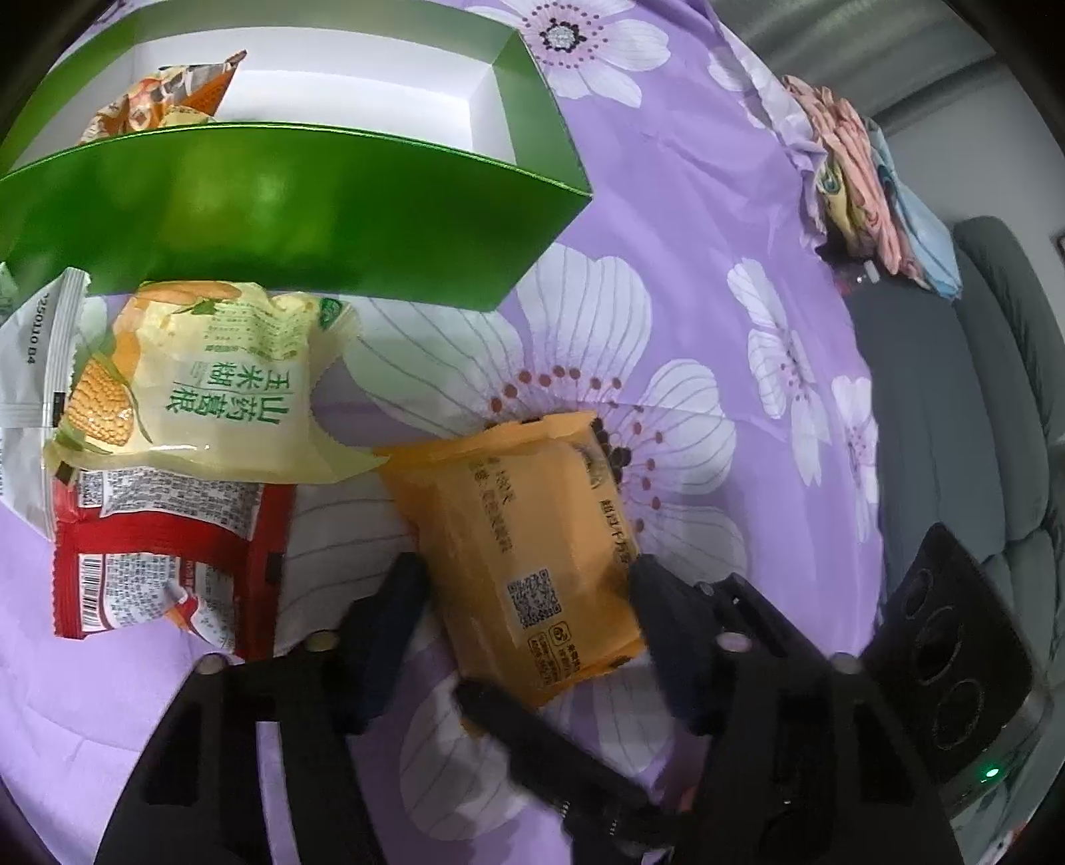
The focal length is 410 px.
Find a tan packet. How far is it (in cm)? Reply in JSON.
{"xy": [526, 545], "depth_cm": 11.0}
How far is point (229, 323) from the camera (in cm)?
8.9
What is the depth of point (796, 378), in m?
0.337
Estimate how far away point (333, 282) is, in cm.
12.3
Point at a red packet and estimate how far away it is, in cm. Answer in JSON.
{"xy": [205, 569], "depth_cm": 7.4}
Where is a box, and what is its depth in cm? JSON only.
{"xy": [390, 148], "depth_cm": 7.6}
